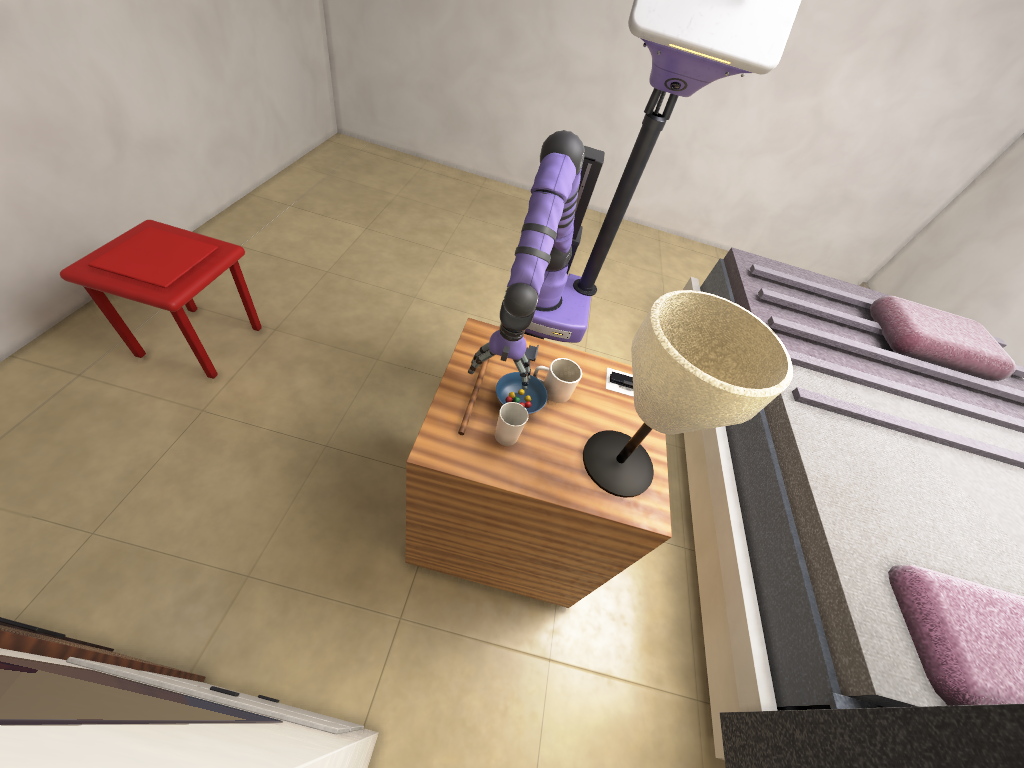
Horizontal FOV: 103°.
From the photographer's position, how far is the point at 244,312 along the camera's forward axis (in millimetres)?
2160

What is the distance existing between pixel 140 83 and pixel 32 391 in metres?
1.507

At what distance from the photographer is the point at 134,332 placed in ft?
6.390

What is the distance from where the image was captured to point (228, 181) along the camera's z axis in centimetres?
263.5

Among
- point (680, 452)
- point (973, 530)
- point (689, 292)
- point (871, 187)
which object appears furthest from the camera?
point (871, 187)

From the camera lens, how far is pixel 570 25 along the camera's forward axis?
283.9cm

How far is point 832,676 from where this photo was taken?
3.442 ft

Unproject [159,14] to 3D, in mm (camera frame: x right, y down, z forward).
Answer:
(-1683, -1764, 1947)

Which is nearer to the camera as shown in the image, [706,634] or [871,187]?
[706,634]

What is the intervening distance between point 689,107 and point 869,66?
109.5 cm

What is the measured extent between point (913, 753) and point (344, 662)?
1.416m

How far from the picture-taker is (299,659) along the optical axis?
130.9cm

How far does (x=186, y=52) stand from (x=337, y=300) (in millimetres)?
1443

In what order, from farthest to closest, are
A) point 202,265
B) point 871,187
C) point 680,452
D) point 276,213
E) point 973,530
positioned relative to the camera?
point 871,187 → point 276,213 → point 680,452 → point 202,265 → point 973,530

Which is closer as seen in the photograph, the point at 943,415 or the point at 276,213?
the point at 943,415

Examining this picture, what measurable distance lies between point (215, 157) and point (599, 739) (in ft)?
11.451

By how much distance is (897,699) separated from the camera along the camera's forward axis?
0.950 metres

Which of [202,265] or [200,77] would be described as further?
[200,77]

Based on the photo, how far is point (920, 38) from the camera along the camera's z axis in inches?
100.70

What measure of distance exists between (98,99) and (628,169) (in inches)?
92.35

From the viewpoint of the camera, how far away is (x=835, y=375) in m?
1.694

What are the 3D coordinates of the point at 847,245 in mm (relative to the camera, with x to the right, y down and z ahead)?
(2905, -1199, 3531)

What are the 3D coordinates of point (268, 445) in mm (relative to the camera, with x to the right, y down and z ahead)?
(-1034, 261, 1732)
